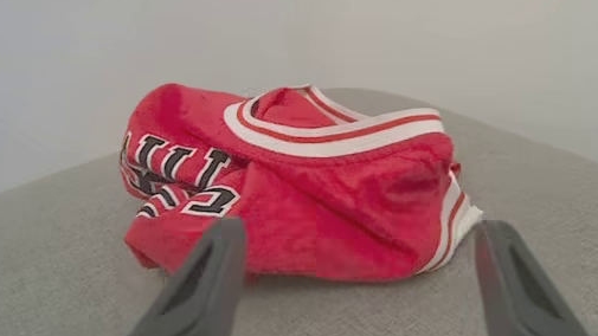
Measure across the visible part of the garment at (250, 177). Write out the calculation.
Real size ~ 19.0 cm
Edges: (120, 170), (463, 191)
Apparent size = sqrt((463 - 120)**2 + (191 - 170)**2) = 344 px
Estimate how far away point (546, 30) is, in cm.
59.9
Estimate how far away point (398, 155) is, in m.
0.280
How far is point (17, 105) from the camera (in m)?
0.882
